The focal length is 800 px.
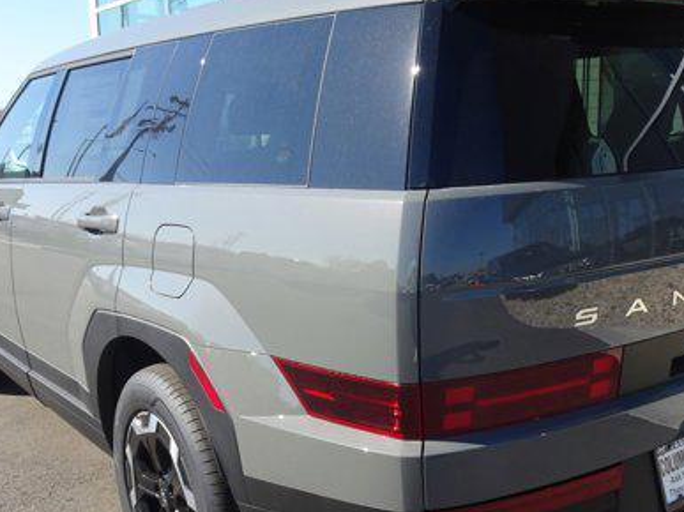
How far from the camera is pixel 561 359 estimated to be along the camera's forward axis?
73.4 inches

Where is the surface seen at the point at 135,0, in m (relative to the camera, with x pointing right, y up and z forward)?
(-4.30, 5.30, 17.01)

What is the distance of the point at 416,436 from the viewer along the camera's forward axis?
178 cm

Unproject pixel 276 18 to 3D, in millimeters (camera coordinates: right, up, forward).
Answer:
(-190, 692, 2378)

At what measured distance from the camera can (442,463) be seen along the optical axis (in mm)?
1769

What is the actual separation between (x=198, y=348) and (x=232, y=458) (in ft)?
1.06

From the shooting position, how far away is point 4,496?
356 cm

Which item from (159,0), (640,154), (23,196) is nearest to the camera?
(640,154)

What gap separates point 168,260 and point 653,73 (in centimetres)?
149

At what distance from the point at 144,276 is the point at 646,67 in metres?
1.62

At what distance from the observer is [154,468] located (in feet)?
8.84

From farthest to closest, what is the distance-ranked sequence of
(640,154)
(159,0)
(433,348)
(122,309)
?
1. (159,0)
2. (122,309)
3. (640,154)
4. (433,348)

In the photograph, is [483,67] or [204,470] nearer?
[483,67]

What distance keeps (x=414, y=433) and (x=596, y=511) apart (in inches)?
22.8

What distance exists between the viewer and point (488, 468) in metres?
1.79

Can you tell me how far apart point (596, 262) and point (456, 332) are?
1.36ft

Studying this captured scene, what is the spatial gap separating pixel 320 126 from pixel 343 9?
31 cm

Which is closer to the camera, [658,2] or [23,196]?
[658,2]

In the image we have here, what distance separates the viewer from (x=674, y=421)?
2.09m

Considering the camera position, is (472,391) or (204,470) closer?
(472,391)

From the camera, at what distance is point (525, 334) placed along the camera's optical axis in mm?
1811

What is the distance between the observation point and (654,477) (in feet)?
6.82

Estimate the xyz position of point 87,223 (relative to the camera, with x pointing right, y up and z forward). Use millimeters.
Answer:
(-931, 117, 2947)
